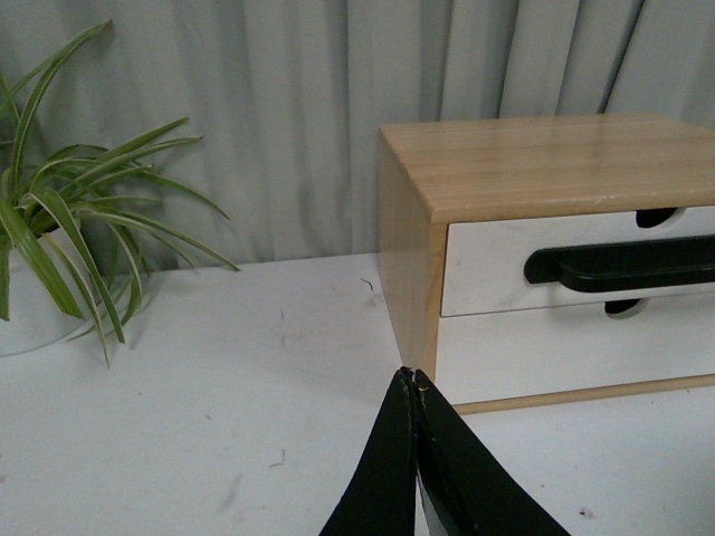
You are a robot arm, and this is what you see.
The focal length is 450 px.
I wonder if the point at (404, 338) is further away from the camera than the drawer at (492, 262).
yep
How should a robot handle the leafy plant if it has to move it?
Hold it by its pot and move it slowly so the long, thin leaves don't get bent or torn.
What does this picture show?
A black gripper points over a white tabletop toward a small wooden cabinet with white drawers, with a green leafy plant on the left and a pale curtain behind.
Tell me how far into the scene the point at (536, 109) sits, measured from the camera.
564 millimetres
